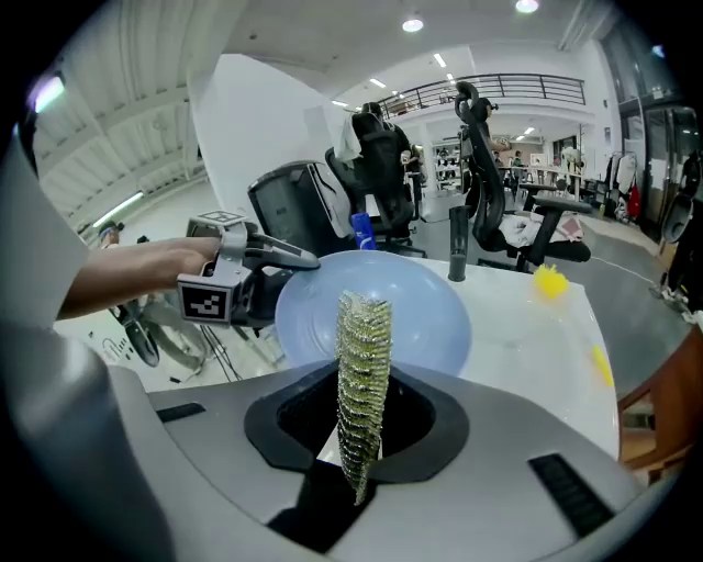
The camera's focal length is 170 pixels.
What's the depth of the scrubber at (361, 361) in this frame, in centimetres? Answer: 7.4 cm
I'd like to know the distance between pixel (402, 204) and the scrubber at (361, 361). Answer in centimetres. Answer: 120.5 cm
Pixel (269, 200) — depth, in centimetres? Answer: 122.6 cm
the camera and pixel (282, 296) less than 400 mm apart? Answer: yes
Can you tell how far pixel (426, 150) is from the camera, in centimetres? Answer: 411.5 cm
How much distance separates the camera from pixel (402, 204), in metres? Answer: 1.091 m
